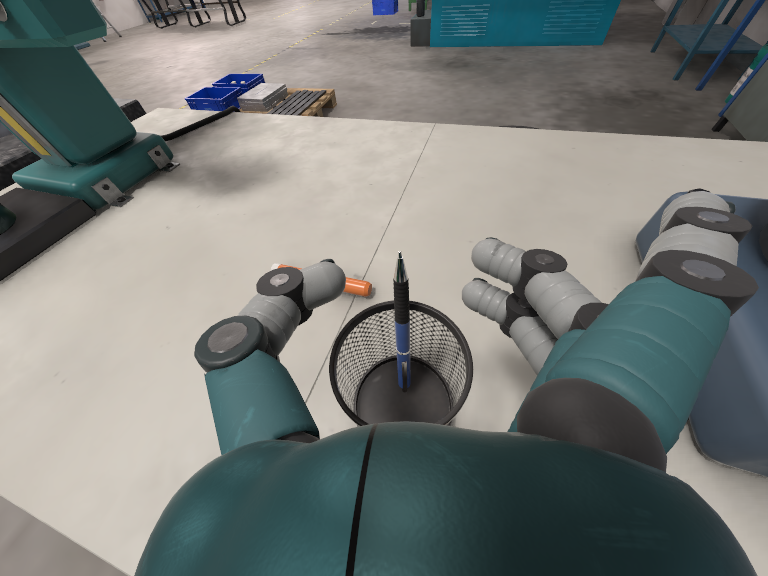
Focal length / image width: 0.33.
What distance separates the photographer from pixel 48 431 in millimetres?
245

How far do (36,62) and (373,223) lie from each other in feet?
1.640

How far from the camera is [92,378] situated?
27.3 cm

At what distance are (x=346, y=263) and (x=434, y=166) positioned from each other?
24.8cm

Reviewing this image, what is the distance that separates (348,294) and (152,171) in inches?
19.37

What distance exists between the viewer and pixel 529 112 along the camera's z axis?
2.470 meters

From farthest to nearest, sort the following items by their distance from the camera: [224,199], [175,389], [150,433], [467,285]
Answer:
1. [224,199]
2. [175,389]
3. [150,433]
4. [467,285]

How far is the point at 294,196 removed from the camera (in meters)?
0.439

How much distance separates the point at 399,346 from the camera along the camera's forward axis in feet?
0.633

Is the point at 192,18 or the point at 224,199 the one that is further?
the point at 192,18

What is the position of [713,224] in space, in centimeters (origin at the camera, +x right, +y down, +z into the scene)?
(9.2, -1.8, 7.7)

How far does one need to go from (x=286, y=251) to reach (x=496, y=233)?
273 mm

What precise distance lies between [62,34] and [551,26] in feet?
16.503

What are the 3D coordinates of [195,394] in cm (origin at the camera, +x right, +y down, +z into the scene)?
(-17.4, 9.8, 25.5)

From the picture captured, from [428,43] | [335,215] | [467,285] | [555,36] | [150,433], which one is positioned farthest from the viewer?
[428,43]

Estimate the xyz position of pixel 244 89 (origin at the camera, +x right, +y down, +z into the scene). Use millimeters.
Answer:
(-1366, -1944, 2712)

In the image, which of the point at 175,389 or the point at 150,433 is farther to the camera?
the point at 175,389

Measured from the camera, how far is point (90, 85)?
426 millimetres

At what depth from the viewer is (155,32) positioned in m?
6.517

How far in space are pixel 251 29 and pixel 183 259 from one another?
811.5cm

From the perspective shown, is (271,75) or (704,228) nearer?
(704,228)

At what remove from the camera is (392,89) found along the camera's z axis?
10.085 feet

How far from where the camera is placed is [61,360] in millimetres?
288
